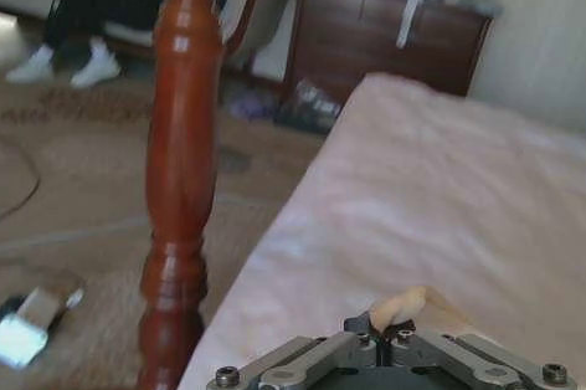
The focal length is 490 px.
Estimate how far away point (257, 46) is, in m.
3.170
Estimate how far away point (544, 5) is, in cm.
319.4
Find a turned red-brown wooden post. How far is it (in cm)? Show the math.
Location: (181, 155)
Opposite edges: (147, 173), (215, 176)
Span in the image = √((215 - 147)² + (176 - 173)²) = 68 px
True span ≈ 8.9 cm
Distance from the camera = focal length · true span / span in the image = 490 · 8.9 / 68 = 64.1 cm
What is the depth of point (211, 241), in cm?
170.1
